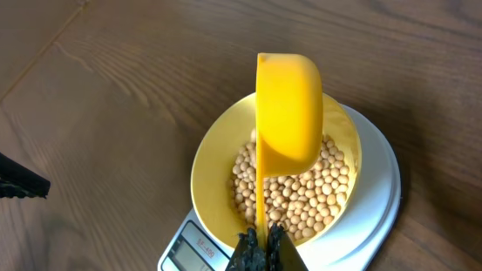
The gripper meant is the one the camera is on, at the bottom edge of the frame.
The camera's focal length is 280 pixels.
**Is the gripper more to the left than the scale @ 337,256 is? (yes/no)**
Yes.

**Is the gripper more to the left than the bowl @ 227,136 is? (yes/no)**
No.

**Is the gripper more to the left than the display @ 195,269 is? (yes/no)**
No.

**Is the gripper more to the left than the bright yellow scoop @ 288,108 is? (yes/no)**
Yes.

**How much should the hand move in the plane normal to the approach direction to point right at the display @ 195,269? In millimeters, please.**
Left by 54 mm and down by 123 mm.

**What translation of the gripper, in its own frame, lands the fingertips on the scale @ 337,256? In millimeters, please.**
Right by 55 mm, down by 70 mm and forward by 73 mm.

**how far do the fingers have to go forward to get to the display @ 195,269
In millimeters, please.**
111 mm.

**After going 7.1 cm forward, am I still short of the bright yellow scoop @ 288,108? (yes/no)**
No.

